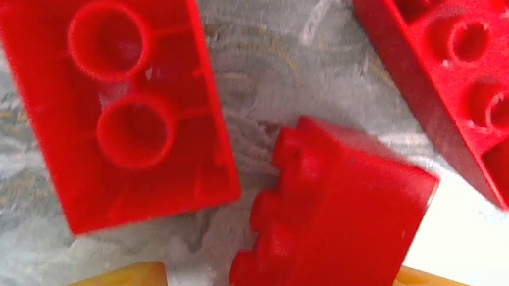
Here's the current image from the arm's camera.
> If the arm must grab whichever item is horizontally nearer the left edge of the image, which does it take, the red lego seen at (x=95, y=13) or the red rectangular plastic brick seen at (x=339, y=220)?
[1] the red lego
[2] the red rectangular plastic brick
[1]
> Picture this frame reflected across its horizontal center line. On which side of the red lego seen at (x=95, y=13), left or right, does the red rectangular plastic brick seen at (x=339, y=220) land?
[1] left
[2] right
[2]
